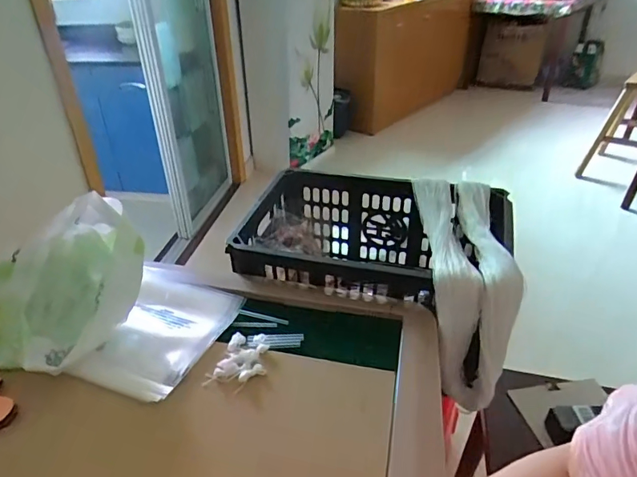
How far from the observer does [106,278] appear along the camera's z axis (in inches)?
27.17

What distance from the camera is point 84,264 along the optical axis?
703 mm

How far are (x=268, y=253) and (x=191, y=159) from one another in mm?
1791

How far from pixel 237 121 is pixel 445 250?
216.5cm

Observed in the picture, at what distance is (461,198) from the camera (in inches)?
34.14

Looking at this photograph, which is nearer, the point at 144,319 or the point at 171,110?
the point at 144,319

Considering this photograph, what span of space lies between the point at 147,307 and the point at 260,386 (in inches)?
8.67

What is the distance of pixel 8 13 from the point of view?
44.63 inches

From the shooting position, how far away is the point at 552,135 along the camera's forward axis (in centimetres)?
263.9

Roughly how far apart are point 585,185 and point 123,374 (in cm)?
267.5

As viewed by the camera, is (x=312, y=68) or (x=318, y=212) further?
(x=312, y=68)

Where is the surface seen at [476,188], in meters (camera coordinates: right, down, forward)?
(0.285, -0.091, 0.878)

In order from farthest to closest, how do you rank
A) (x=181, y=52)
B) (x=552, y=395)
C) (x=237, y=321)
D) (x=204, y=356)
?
(x=181, y=52) → (x=552, y=395) → (x=237, y=321) → (x=204, y=356)

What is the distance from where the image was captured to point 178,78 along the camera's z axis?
2.113m

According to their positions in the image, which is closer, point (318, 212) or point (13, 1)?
point (318, 212)

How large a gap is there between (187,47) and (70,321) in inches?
67.98

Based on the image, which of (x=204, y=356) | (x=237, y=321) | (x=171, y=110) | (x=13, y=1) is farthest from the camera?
(x=171, y=110)

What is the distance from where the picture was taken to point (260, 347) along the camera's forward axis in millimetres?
628

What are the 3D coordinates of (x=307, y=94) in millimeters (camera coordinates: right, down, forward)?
(-65, -802, 2625)

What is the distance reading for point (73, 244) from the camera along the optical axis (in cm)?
71.8

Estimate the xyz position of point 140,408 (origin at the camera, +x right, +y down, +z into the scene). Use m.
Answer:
(-0.216, 0.207, 0.557)

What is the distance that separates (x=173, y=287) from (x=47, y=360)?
207 mm

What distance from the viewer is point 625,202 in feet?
8.283
